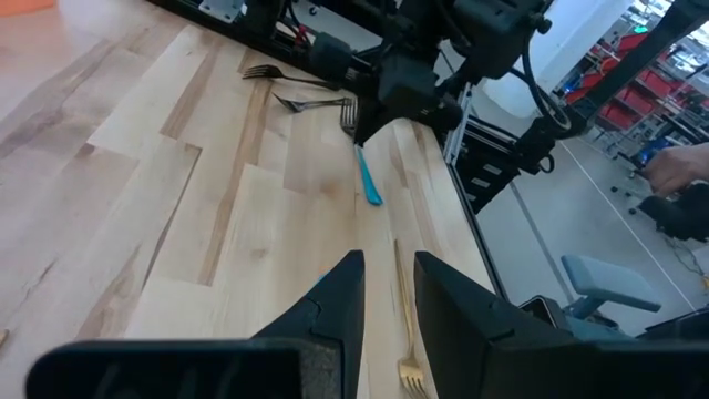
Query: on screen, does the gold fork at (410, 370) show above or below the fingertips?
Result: below
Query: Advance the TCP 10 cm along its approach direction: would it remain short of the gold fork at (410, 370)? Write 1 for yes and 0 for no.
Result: 1
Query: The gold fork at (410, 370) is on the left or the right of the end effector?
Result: right
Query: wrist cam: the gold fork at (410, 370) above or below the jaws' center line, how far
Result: down: 18.2 cm
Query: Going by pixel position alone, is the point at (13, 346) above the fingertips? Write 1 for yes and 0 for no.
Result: 0
